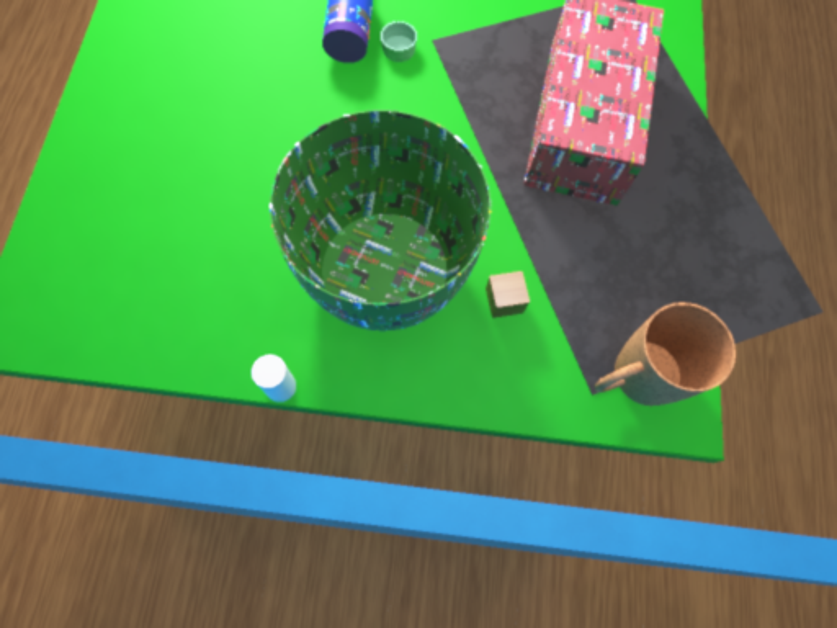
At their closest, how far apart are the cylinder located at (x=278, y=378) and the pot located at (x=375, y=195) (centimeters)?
6.6
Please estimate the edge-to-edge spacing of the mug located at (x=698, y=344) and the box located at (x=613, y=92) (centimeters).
16.9
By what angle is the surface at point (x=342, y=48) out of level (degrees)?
90
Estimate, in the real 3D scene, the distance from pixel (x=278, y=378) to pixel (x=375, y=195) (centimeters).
25.1
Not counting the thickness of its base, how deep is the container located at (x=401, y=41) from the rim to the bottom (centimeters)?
2.2
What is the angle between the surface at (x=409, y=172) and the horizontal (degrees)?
78
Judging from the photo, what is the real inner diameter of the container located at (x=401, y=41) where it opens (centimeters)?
4.5
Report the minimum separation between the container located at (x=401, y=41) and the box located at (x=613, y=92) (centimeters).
17.8
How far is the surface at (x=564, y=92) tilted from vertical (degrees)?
90
